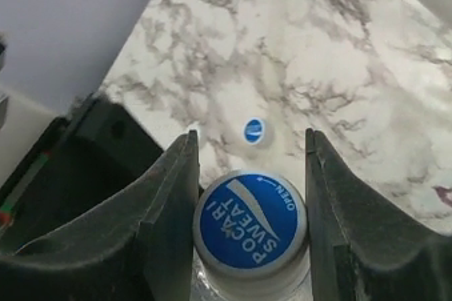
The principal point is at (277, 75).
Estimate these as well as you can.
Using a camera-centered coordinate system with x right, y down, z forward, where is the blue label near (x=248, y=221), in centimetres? -0.7, 3.5, 12.5
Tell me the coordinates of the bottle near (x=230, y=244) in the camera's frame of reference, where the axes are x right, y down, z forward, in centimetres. -1.1, 4.0, 12.3
